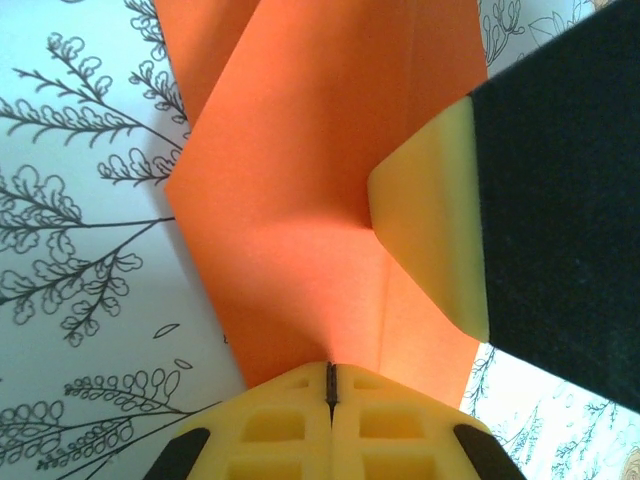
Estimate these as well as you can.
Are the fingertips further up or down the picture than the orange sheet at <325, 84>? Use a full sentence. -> In the picture, the fingertips appear further down.
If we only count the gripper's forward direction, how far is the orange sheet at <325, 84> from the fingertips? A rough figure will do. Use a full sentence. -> In the pointing direction, the distance still to close between the jaws and the orange sheet at <325, 84> is 2 cm.
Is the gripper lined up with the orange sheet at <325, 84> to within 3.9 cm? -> No.
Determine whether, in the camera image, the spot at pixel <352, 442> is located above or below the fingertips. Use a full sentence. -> In the camera image, the spot at pixel <352, 442> is below the fingertips.
